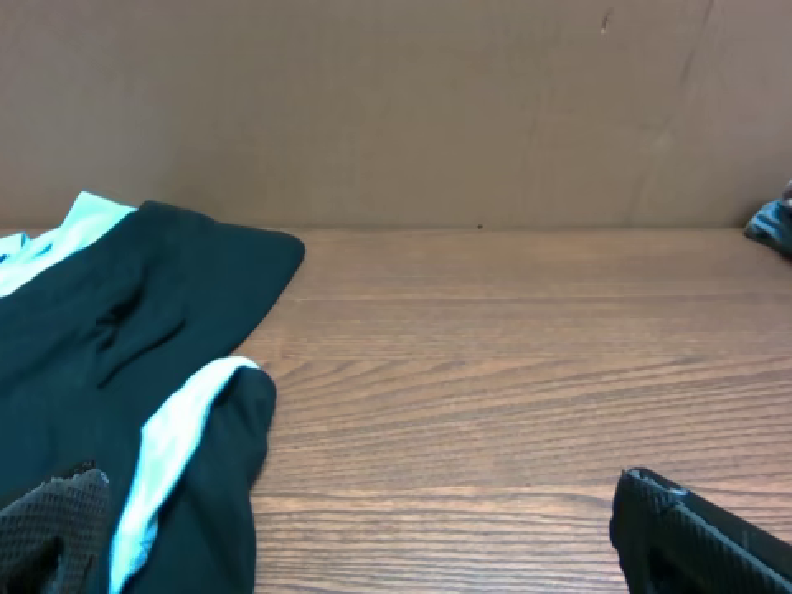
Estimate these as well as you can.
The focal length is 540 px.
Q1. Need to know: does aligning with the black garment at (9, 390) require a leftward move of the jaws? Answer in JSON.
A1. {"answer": true}

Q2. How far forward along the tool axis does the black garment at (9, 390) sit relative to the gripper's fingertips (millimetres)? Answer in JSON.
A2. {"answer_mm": 189}

